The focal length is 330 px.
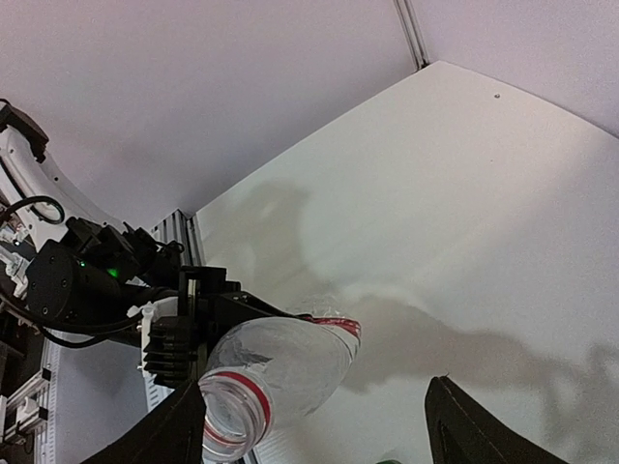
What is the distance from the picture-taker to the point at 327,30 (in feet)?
2.110

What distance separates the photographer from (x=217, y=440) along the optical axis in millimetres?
99

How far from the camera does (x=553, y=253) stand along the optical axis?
32.2 cm

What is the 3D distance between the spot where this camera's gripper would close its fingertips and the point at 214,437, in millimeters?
43

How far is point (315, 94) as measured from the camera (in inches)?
28.77

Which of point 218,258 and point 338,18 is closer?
point 218,258

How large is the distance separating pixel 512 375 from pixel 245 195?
56.9 centimetres

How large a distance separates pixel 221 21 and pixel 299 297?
541mm

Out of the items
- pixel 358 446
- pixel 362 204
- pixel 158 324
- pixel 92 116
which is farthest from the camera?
pixel 92 116

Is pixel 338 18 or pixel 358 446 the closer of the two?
pixel 358 446

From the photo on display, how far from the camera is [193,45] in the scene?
0.558m

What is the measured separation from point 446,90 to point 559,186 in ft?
1.126

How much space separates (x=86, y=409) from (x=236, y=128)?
2.241 ft

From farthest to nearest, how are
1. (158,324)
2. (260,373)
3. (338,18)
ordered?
(338,18) > (158,324) > (260,373)

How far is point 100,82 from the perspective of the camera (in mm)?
518

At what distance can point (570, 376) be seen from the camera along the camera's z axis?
0.238 meters

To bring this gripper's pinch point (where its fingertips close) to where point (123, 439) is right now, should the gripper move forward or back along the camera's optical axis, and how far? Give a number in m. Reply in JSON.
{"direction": "back", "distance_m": 0.036}

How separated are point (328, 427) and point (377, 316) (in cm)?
14.4

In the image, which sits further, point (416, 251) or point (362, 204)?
point (362, 204)

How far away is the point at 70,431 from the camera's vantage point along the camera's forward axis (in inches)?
18.09

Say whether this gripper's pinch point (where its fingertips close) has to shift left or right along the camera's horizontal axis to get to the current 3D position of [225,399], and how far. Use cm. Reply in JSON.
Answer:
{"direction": "left", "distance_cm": 3.1}

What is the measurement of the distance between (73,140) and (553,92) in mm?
945

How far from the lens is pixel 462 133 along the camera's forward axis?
51.3 cm

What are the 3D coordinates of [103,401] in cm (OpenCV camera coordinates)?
(-39.1, 32.1, 47.8)

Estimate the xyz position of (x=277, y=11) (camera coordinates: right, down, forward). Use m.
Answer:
(-0.070, -0.454, 0.577)

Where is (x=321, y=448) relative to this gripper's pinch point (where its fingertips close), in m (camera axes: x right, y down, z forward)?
(0.010, 0.184, 0.214)

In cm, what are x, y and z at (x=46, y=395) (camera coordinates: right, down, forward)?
(-65.3, 40.8, 56.2)
